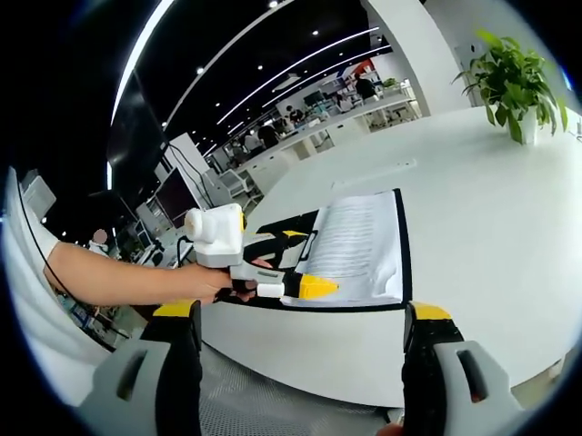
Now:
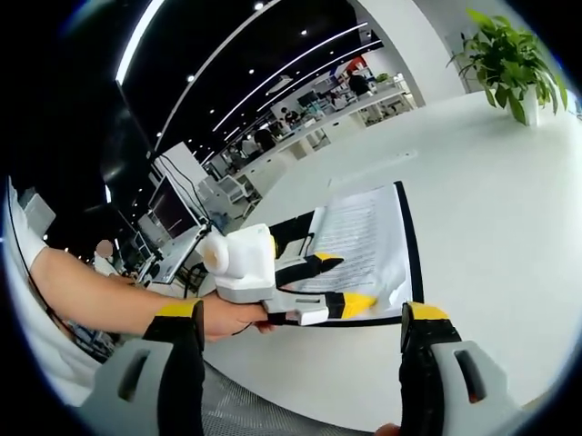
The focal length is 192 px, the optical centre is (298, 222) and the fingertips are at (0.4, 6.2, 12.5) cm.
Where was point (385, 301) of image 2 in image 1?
[379, 290]
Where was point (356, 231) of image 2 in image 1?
[355, 228]
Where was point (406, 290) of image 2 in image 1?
[397, 283]
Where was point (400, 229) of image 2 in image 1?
[395, 230]
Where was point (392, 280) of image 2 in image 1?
[383, 273]
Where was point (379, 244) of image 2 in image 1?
[375, 242]
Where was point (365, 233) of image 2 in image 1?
[362, 231]
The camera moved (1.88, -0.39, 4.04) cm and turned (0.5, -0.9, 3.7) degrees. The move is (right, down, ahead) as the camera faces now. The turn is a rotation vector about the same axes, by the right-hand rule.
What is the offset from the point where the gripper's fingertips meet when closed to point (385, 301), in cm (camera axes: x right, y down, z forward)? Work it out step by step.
Same point in image 1: (379, 290)
Lens distortion: too large to triangulate
Estimated depth ≈ 20.1 cm
Right of the camera ≈ 10.5 cm
Down from the camera ≈ 9.6 cm
Offset = (right, down, depth) - fingertips = (10.5, 9.6, 20.1) - (0.4, 6.2, 12.5) = (10.1, 3.4, 7.6) cm
Between the fingers? no
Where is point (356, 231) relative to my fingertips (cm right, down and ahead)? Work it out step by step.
Same point in image 1: (355, 228)
Lens distortion: small
Corrected for the turn = (355, 228) rotated by (-0.5, 0.9, -3.7) degrees = (359, 226)
Parallax in y = 226 - 231 = -5 px, too small to triangulate
Estimated depth ≈ 34.3 cm
Right of the camera ≈ 10.7 cm
Down from the camera ≈ 1.7 cm
Offset = (right, down, depth) - fingertips = (10.7, 1.7, 34.3) - (0.4, 6.2, 12.5) = (10.3, -4.5, 21.8) cm
Between the fingers? no
